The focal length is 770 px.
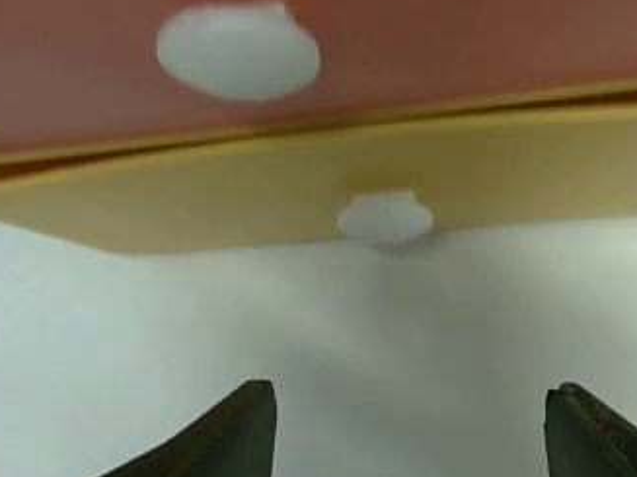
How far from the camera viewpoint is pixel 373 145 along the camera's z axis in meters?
0.14

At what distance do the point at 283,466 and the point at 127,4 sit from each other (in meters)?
0.14

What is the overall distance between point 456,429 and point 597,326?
4.5 centimetres

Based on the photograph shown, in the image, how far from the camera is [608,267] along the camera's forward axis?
7.47 inches

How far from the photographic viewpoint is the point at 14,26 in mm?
111

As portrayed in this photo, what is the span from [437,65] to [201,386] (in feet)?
0.44

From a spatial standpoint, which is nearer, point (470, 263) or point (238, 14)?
point (238, 14)

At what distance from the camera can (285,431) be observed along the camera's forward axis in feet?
0.69

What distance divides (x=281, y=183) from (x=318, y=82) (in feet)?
0.14

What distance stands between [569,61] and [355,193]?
0.219 feet

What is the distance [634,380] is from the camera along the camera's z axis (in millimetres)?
182

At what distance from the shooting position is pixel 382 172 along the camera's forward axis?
0.16m

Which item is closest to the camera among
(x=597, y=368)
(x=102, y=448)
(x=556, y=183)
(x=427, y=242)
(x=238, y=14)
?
(x=238, y=14)

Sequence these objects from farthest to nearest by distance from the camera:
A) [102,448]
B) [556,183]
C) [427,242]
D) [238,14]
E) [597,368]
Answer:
[102,448] > [427,242] > [597,368] > [556,183] > [238,14]

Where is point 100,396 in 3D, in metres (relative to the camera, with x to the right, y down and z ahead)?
(-0.063, 0.047, 0.232)

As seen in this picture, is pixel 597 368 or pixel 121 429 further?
pixel 121 429

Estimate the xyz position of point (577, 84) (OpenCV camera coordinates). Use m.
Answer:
(0.042, -0.025, 0.122)

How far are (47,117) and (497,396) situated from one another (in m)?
0.12

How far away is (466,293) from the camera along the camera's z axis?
0.20 meters

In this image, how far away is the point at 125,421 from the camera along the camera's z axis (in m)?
0.23

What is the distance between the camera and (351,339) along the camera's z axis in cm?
21.0

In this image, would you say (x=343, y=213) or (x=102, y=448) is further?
(x=102, y=448)

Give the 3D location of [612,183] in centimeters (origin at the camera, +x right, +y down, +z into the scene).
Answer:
(6.4, -1.2, 16.2)
